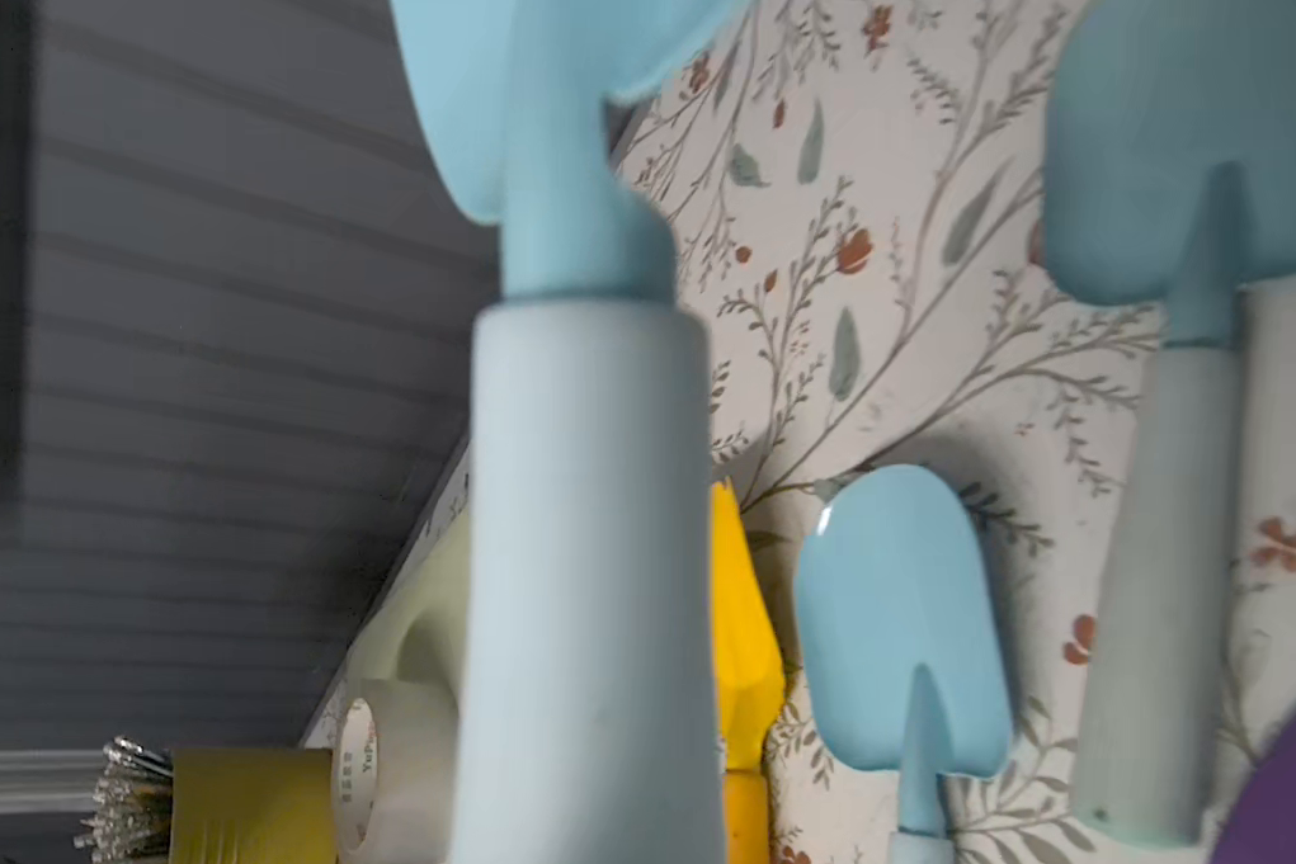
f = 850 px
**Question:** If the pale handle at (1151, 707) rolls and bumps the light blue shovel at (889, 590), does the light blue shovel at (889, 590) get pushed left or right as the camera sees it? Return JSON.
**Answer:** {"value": "left"}

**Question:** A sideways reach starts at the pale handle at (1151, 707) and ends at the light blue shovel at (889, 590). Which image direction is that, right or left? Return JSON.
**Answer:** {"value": "left"}

